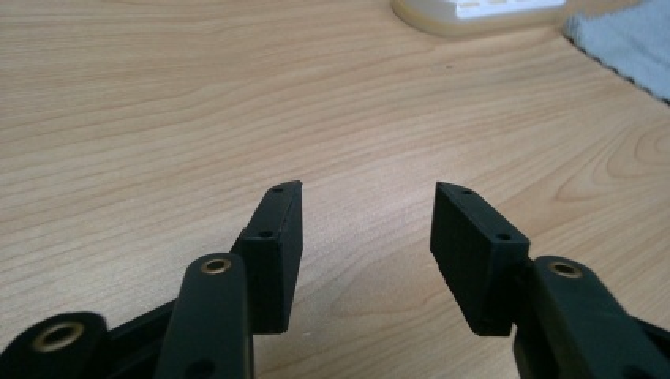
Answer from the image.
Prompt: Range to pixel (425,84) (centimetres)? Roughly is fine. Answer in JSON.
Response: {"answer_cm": 21}

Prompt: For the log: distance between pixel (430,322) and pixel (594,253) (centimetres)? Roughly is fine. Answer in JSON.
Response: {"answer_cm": 9}

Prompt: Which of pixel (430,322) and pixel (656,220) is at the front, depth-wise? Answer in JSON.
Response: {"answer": "pixel (430,322)"}

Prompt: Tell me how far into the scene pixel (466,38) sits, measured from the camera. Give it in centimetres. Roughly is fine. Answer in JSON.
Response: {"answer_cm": 25}

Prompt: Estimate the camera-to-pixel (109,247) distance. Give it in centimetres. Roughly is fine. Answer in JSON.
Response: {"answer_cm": 12}

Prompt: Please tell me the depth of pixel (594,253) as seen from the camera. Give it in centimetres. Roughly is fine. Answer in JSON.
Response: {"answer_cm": 15}

